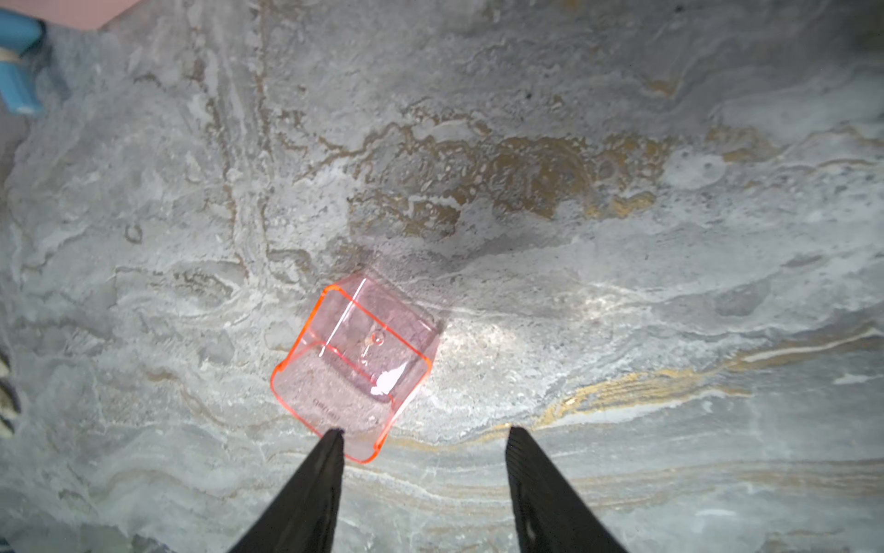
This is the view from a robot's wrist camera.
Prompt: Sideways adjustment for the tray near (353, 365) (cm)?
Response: Left: 4.0 cm.

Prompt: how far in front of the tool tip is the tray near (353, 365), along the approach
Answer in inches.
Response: ~2.4 in.

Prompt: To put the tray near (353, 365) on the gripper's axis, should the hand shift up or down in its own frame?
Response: Down.

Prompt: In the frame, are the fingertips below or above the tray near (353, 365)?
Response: Below.

